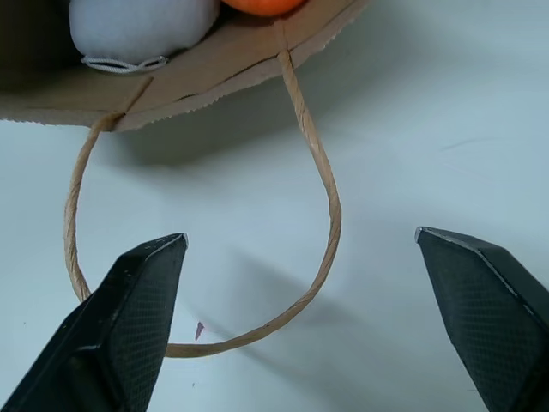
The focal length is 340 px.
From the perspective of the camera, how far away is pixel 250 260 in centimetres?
15.4

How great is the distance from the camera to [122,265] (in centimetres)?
7.3

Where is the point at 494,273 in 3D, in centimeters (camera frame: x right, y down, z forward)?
(4.6, 1.4, 6.8)

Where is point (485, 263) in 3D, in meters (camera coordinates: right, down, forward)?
(0.046, 0.012, 0.070)

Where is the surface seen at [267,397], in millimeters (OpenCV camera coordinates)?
(0, 72, 127)

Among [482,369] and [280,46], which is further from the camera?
[280,46]

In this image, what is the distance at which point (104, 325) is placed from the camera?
5.9 centimetres

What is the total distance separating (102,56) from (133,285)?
14.7 centimetres

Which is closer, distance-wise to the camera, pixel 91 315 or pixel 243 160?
pixel 91 315

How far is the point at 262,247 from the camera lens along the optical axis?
155 mm

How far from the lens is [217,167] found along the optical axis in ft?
0.580

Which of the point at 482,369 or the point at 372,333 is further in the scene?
the point at 372,333

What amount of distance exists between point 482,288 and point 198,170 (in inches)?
5.54

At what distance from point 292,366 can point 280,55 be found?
114mm

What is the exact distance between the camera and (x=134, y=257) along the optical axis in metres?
0.075

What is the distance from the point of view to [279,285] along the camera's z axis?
0.470ft

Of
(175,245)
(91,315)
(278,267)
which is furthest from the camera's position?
(278,267)

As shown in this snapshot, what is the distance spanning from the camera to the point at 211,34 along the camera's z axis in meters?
0.182

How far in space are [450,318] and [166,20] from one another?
173mm

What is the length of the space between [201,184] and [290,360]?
0.094 m

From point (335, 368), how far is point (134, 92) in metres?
0.138

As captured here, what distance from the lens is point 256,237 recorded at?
15.8cm

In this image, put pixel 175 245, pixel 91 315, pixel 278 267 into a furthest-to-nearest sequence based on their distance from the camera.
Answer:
pixel 278 267 > pixel 175 245 > pixel 91 315
